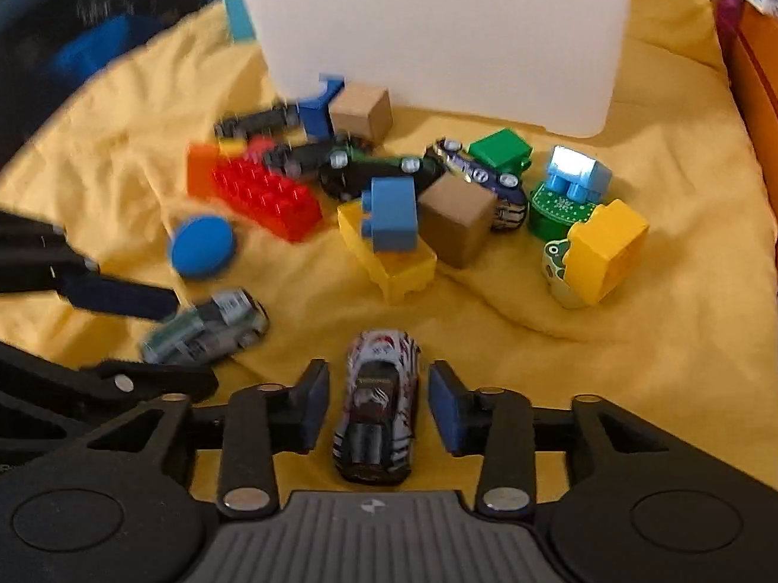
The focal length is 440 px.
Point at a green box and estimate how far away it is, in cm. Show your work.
Location: (501, 151)
Endpoints: (484, 137), (526, 169)
Size in the image = √((526 - 484)² + (169 - 137)²) = 53 px
Real size ≈ 2.7 cm
Distance from the camera = focal length × real size / size in the image = 440 × 2.7 / 53 = 22.4 cm
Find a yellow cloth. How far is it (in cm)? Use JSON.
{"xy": [682, 345], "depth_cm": 16.2}
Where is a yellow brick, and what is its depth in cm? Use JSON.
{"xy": [603, 252], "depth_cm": 15.0}
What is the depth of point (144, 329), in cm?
19.7
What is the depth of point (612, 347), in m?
0.168
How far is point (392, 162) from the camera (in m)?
0.217
